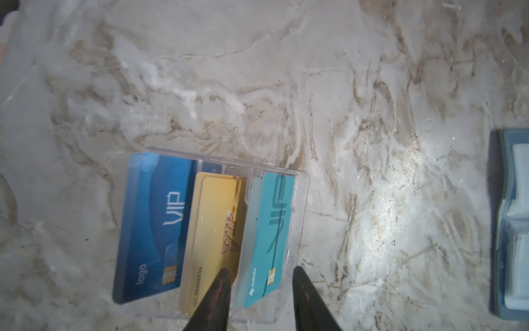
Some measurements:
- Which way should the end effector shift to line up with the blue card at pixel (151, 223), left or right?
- left
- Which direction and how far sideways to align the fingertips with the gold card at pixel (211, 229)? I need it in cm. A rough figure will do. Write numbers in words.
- left three centimetres
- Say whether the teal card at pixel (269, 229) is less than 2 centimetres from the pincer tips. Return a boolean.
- false
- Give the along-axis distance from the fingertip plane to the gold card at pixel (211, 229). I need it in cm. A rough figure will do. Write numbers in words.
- three centimetres
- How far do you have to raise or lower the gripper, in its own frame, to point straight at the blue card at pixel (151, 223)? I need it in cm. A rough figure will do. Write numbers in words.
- up one centimetre
